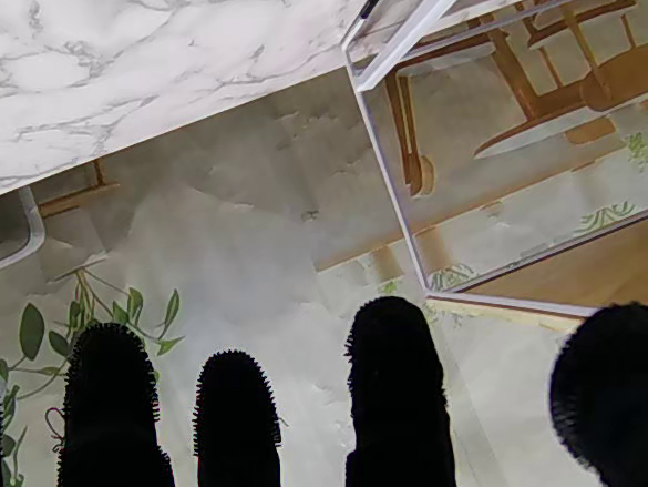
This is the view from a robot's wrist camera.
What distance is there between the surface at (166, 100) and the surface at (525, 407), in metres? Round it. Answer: 0.55 metres
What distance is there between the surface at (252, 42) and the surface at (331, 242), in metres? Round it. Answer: 0.38 metres
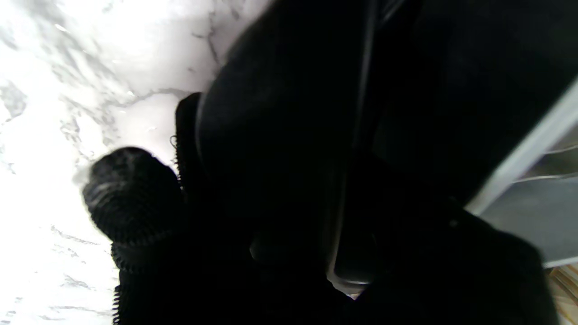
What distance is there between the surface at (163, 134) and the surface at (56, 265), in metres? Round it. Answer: 0.17 metres
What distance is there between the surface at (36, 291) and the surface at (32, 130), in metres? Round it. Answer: 0.21 metres
